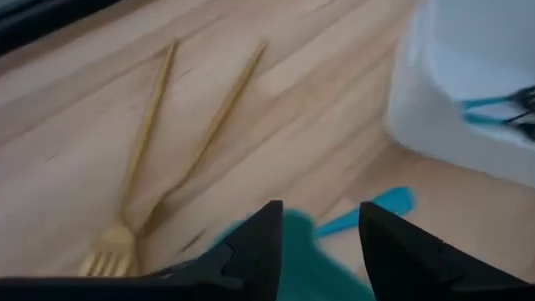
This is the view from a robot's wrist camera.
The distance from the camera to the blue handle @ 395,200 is twenty-four centimetres.
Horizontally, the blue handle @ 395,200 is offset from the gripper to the right.
